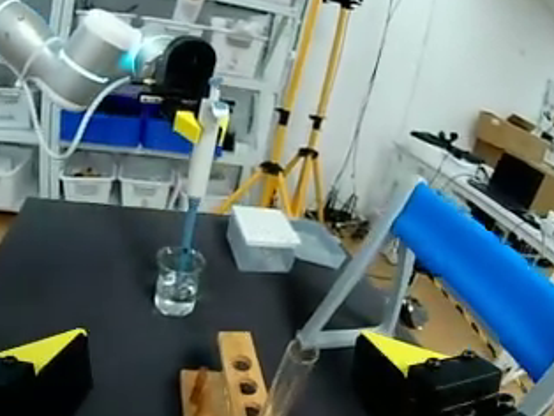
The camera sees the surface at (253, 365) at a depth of 0.35m.
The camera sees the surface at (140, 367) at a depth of 0.40m.
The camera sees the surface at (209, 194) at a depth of 2.20m.
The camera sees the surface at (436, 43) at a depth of 2.61m.
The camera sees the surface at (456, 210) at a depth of 0.36m.
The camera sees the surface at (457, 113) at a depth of 2.96m.
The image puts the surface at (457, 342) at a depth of 1.83m.
